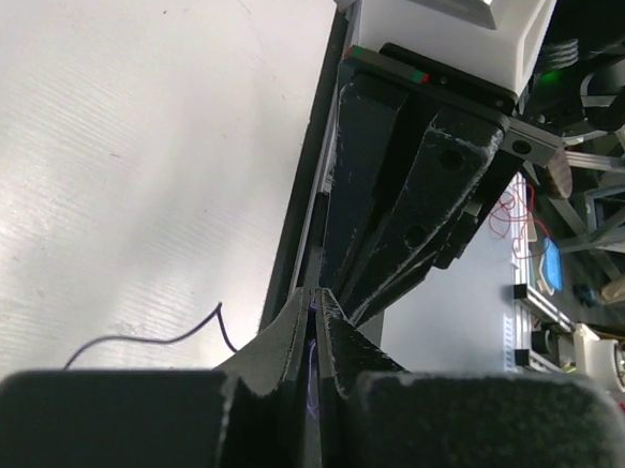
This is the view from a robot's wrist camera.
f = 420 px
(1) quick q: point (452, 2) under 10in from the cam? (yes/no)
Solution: Yes
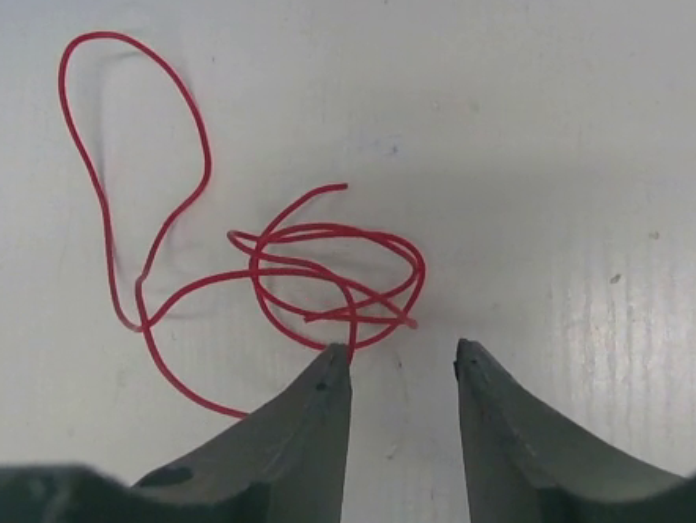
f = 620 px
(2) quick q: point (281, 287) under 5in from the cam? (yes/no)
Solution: No
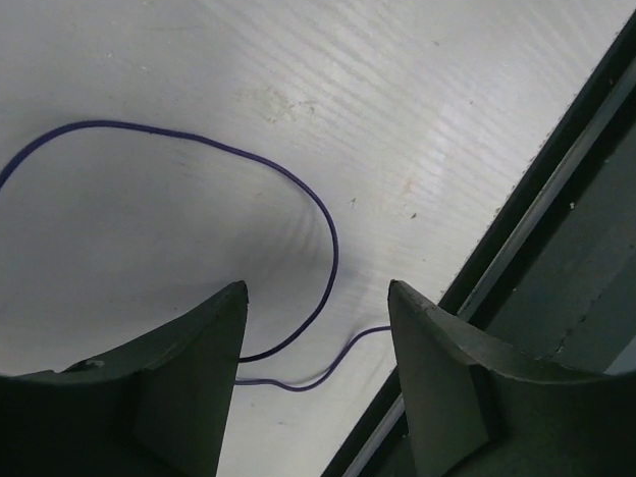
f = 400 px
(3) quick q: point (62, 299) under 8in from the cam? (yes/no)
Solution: Yes
